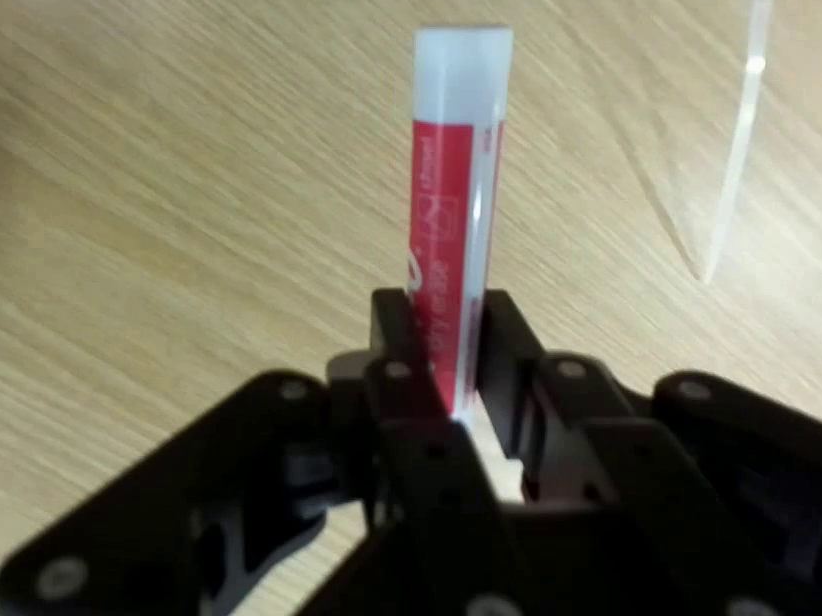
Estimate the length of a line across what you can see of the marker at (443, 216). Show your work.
Actual size ≈ 1.6 cm
Opposite edges: (410, 214), (490, 221)
Apparent size = √((490 − 410)² + (221 − 214)²) = 80 px
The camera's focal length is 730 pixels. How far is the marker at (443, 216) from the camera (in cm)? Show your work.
Depth = focal length × actual size ÷ apparent size = 730 × 1.6 ÷ 80 = 14.6 cm
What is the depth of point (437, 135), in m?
0.140
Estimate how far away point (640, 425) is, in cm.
10.4
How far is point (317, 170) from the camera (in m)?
0.257
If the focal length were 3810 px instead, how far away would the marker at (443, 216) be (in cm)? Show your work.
Depth = focal length × actual size ÷ apparent size = 3810 × 1.6 ÷ 80 = 76.2 cm
